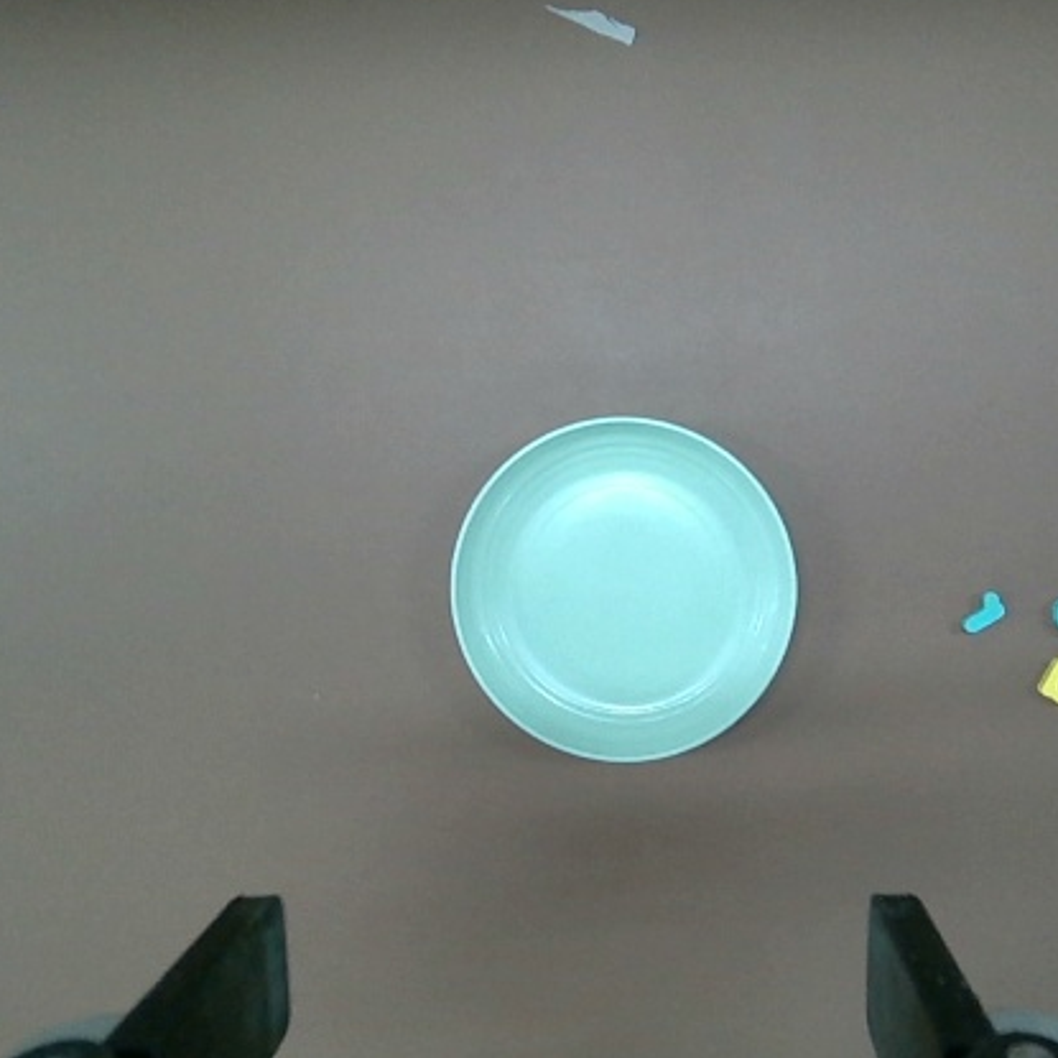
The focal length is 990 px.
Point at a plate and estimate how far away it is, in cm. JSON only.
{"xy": [625, 585], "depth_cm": 58.2}
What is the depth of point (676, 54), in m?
0.567
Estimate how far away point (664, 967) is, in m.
0.601
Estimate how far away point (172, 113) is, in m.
0.578
